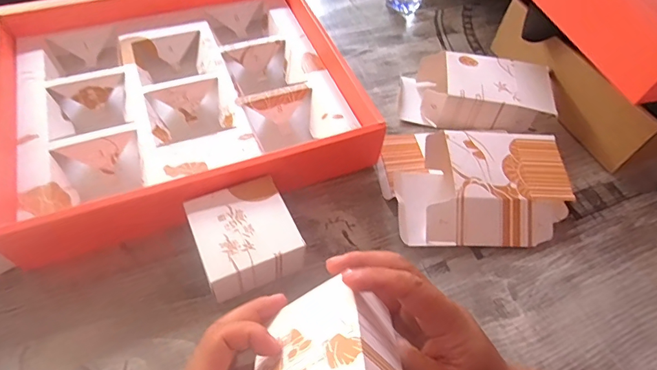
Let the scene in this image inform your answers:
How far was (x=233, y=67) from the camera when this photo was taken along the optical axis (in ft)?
1.77

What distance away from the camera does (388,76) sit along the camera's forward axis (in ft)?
1.89

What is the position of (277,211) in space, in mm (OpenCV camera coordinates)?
(-48, 24, 386)

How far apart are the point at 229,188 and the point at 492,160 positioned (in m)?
0.28

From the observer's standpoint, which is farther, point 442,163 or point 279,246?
point 442,163

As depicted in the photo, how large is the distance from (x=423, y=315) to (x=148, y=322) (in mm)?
247

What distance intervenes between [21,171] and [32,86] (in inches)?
4.98

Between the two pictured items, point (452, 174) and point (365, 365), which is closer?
point (365, 365)

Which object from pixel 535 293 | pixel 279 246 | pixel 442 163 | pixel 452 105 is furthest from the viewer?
pixel 452 105

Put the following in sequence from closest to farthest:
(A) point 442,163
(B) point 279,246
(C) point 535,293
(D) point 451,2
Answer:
(B) point 279,246 < (C) point 535,293 < (A) point 442,163 < (D) point 451,2

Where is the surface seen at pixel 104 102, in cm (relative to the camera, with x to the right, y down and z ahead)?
(-27.1, -10.0, 50.2)

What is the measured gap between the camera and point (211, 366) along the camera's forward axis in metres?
0.25

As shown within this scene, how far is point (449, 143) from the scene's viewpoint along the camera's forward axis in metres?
0.46

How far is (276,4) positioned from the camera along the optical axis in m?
0.60

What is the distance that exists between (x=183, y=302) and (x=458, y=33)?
0.55 meters

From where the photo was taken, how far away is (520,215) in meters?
0.44

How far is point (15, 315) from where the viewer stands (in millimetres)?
371

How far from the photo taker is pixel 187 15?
1.881 ft

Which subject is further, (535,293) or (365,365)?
(535,293)

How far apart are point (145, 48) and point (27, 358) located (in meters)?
0.37

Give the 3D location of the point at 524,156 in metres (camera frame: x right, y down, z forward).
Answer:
(0.219, -0.031, 0.464)

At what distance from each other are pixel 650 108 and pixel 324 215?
0.37 m

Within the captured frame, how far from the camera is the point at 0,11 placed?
19.94 inches
